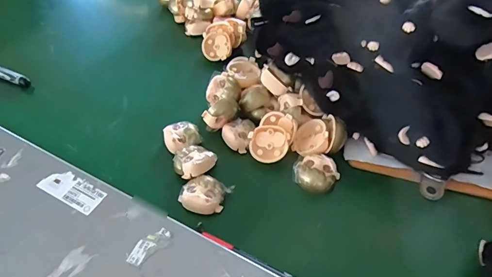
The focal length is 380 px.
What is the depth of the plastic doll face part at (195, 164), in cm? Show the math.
Endpoints: (173, 159), (217, 159)
Physical size ~ 5.5 cm
Size in the image = 217 - 173 = 44 px
Depth = focal length * physical size / size in the image = 380 * 5.5 / 44 = 47.5 cm
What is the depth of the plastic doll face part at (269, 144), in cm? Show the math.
Endpoints: (249, 144), (290, 144)
Physical size ~ 5.2 cm
Size in the image = 290 - 249 = 41 px
Depth = focal length * physical size / size in the image = 380 * 5.2 / 41 = 48.2 cm
